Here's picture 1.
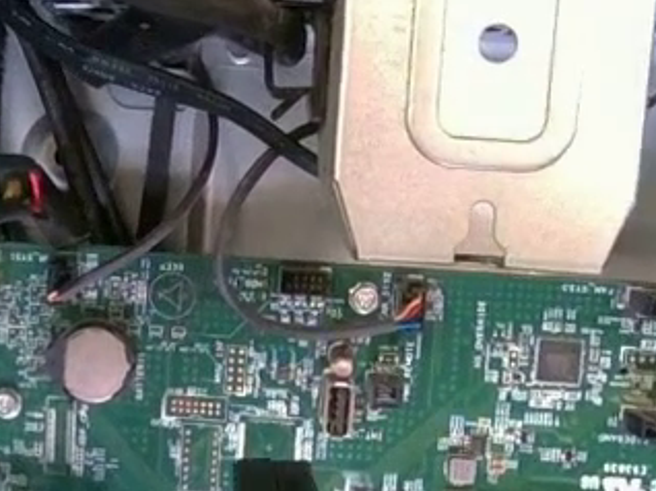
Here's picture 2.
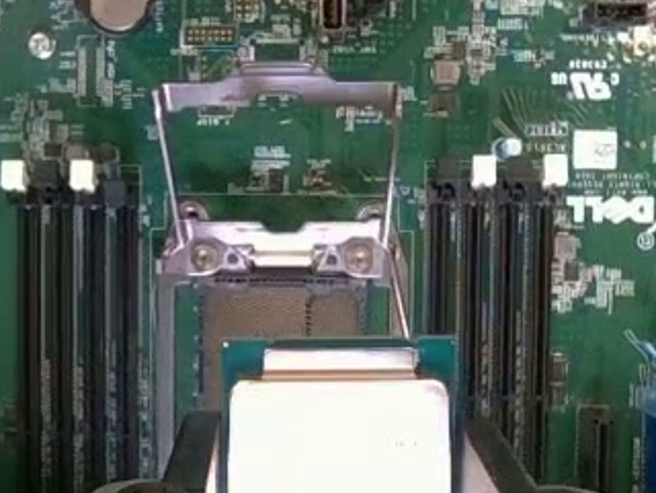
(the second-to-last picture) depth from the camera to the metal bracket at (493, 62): 133 millimeters
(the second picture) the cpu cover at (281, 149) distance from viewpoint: 244 millimeters
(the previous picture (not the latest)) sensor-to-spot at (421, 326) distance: 218 millimeters
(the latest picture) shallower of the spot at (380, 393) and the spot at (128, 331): the spot at (380, 393)
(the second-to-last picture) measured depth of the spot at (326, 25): 146 millimeters
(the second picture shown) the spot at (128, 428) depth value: 247 millimeters
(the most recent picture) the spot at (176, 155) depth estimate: 243 millimeters
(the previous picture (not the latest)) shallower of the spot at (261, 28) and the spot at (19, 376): the spot at (261, 28)
